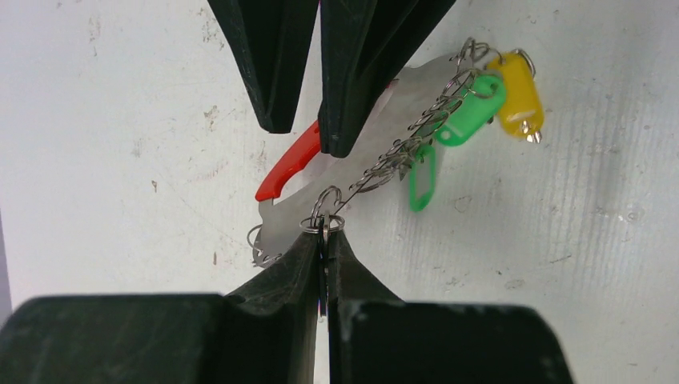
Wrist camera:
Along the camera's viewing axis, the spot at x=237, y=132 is 0.278 m out.
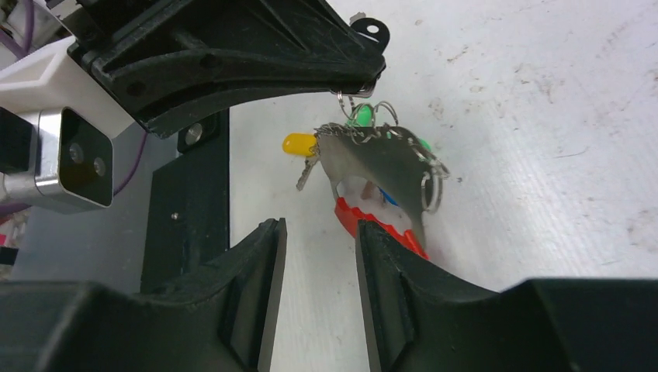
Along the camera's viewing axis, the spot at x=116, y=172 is 0.512 m out.
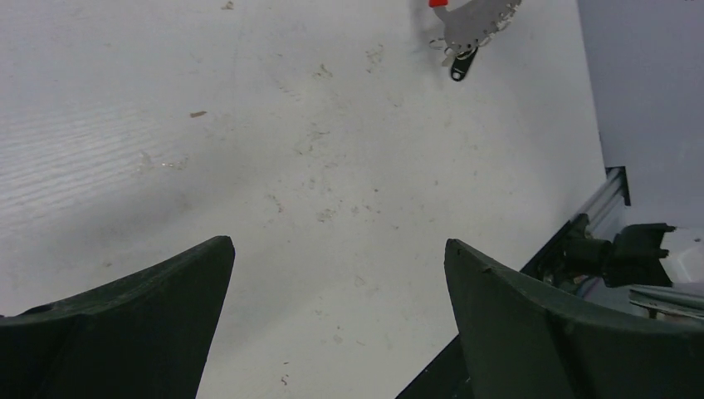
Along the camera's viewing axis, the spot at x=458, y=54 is 0.377 m out.
